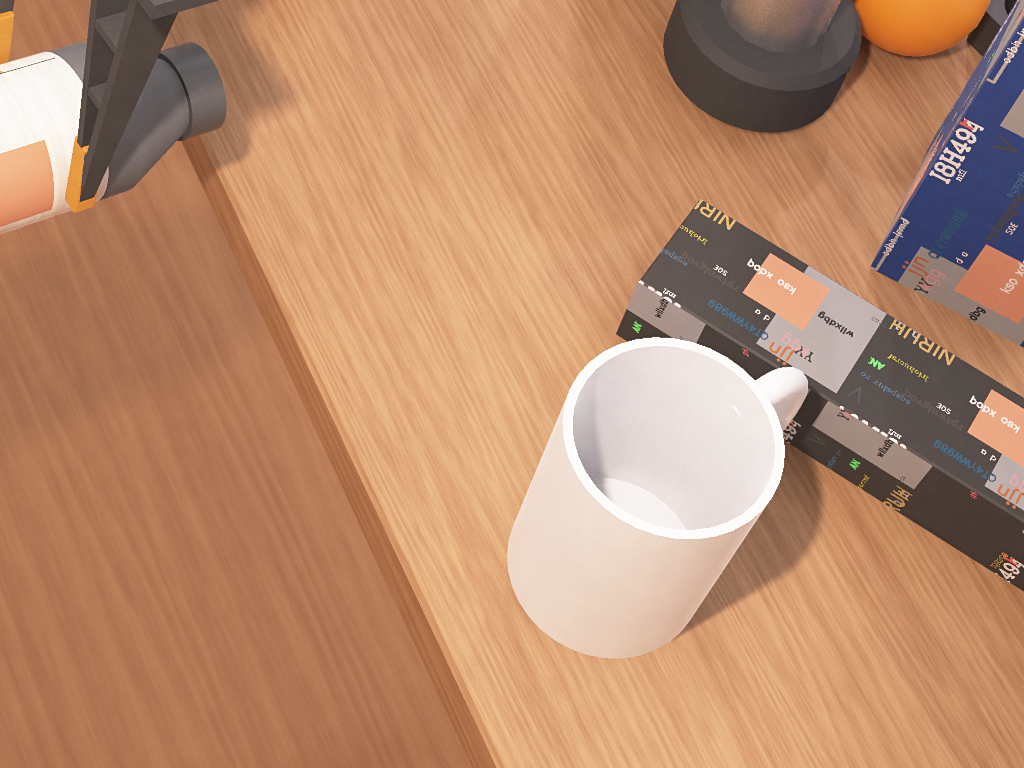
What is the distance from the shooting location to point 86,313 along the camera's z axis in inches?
59.62

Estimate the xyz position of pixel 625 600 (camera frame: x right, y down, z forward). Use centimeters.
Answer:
(3.6, 6.9, 60.0)

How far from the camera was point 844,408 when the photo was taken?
26.14 inches

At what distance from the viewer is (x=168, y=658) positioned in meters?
1.38

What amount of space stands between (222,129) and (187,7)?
238mm

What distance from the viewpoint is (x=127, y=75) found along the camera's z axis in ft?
1.71

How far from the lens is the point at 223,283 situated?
155.2 cm

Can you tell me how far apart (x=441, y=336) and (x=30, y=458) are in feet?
2.71

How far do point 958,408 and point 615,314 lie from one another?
0.13 m

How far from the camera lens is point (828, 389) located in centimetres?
66.6

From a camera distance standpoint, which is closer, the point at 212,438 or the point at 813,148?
the point at 813,148

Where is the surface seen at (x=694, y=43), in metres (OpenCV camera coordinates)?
(0.072, -0.135, 0.746)

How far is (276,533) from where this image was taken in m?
1.45

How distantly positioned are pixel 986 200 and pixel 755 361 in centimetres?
10.6

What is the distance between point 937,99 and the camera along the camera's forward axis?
0.80 meters

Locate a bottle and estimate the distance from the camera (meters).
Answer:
(53, 125), 0.570 meters

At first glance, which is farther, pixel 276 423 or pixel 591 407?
pixel 276 423

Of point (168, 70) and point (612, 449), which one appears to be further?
point (612, 449)
